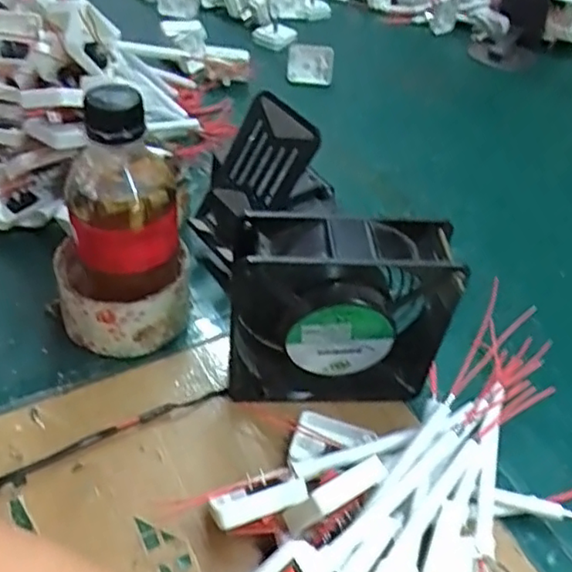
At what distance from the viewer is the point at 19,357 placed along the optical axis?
39.1 centimetres

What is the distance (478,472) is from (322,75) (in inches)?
18.85

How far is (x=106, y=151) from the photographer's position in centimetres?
32.1

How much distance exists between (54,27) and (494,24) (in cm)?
55.4

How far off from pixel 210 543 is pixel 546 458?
0.203m

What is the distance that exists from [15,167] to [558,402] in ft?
1.349

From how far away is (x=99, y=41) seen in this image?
432 mm

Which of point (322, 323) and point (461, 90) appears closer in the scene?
point (322, 323)

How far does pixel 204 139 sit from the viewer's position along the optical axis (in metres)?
0.575

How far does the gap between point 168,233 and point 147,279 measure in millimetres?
35

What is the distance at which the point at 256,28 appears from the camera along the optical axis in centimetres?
73.3

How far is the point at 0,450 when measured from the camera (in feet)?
1.126

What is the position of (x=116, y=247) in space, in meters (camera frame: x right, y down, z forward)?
(-0.094, -0.021, 0.343)

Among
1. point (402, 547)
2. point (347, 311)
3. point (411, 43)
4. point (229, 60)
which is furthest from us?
point (411, 43)

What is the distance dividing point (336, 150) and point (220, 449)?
304 mm

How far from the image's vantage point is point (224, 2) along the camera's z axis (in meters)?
0.766

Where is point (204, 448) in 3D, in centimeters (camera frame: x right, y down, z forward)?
(-4.8, 9.6, 36.5)

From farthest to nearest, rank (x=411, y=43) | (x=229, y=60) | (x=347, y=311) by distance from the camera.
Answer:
(x=411, y=43) → (x=229, y=60) → (x=347, y=311)

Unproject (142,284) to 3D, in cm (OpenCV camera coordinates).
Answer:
(-8.5, -0.1, 36.7)

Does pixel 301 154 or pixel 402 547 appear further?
pixel 301 154

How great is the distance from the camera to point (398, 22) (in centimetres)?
81.1

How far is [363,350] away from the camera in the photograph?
0.351 metres

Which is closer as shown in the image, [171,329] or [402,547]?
[402,547]
